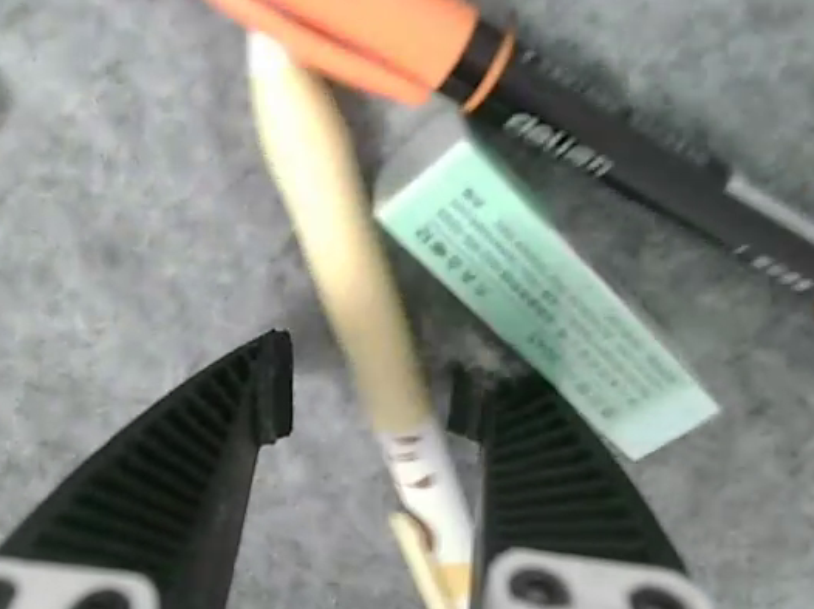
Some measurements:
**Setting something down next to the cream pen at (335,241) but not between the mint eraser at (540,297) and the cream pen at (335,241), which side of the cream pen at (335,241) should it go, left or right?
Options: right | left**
left

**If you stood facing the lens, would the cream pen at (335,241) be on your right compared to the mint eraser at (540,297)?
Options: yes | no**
yes

